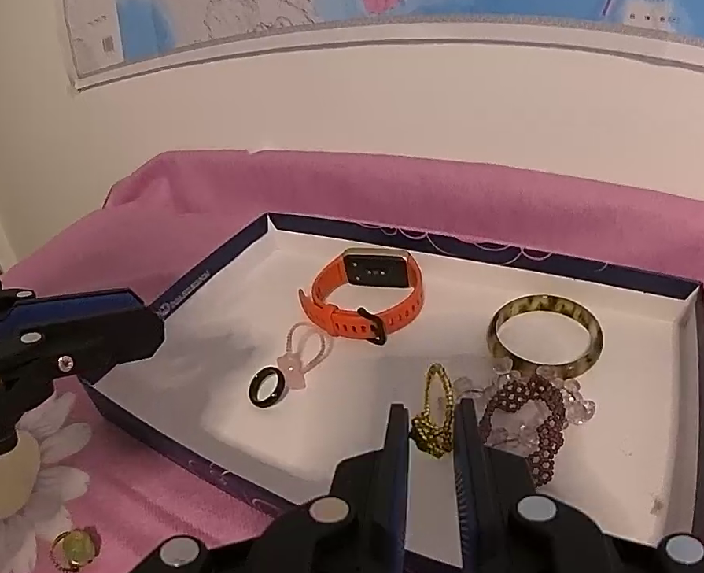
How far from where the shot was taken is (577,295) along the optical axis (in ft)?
0.83

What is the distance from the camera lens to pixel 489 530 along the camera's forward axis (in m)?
0.07

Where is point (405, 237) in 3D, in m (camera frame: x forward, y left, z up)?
(0.303, -0.034, 0.031)

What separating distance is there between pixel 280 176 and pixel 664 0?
1.128ft

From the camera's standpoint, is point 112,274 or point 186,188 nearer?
point 112,274

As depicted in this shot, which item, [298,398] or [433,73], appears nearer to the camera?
[298,398]

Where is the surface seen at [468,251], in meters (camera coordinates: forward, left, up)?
(0.284, -0.070, 0.021)

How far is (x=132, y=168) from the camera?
0.59 metres

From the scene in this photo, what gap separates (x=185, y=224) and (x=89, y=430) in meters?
0.24

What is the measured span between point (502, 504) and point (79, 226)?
0.56m

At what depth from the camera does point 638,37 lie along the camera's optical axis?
239 millimetres

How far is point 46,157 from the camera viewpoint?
0.73 m

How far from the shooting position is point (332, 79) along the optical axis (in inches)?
14.88

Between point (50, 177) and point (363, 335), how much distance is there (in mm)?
796

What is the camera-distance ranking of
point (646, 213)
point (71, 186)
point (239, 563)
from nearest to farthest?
point (239, 563) → point (646, 213) → point (71, 186)

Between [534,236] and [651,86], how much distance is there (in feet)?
0.45

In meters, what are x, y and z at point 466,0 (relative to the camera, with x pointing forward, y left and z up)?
(0.286, -0.072, 0.200)

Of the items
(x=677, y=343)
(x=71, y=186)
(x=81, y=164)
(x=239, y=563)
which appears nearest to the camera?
(x=239, y=563)

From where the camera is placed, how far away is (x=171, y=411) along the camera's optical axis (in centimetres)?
24.6

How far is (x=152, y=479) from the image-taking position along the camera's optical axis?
21.1 cm

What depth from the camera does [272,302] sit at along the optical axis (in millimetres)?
309

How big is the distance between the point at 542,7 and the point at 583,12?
0.091 ft

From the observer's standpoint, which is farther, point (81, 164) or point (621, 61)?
point (81, 164)
